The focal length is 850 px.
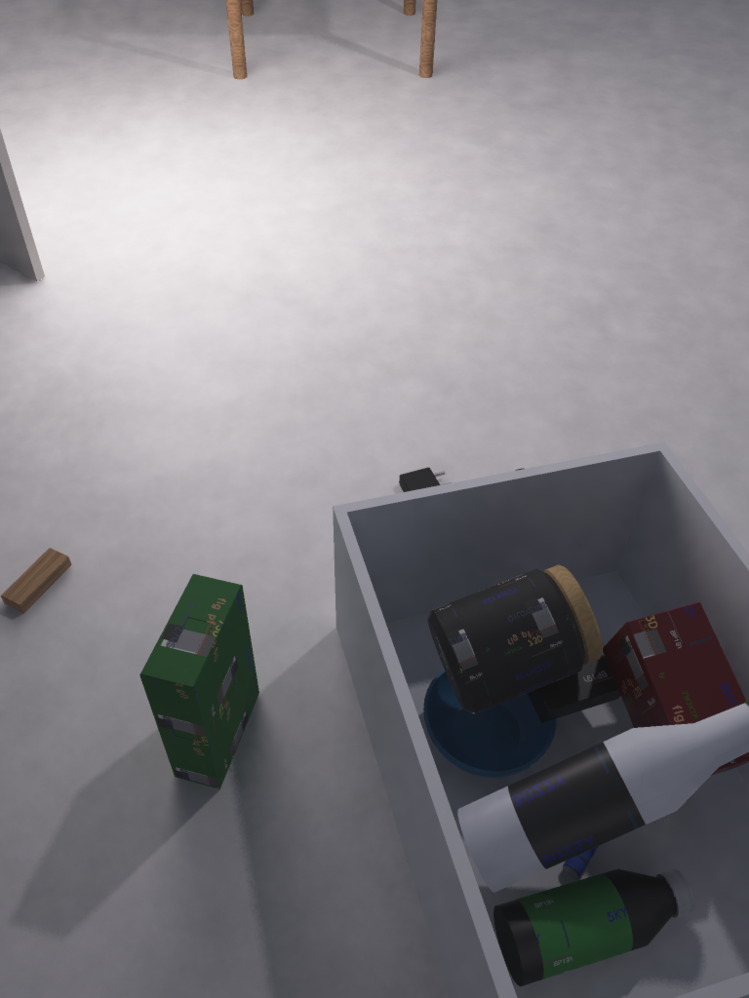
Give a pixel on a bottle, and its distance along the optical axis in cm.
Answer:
(587, 921), 58.4 cm

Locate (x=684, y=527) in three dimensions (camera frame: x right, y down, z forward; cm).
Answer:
(26.4, 2.5, 72.7)

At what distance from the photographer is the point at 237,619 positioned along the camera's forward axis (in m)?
0.653

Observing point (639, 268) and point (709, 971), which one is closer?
point (709, 971)

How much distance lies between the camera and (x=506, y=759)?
2.343 ft

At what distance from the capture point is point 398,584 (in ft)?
2.543

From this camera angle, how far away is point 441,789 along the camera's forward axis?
527mm

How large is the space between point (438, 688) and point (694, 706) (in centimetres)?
21.3

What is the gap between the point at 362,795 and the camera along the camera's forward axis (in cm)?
69.9

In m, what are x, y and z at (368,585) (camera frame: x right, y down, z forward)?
(-0.005, 0.064, 0.635)

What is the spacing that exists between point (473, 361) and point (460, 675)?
563 mm

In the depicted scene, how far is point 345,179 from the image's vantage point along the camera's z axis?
143.7 cm

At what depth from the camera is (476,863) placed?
0.580 m

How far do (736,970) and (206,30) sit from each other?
6.600 feet

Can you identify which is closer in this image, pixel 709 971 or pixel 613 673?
pixel 709 971

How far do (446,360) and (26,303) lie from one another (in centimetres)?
58.3

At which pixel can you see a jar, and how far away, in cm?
(515, 637), 63.8 cm

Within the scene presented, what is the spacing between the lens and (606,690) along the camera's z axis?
0.700m
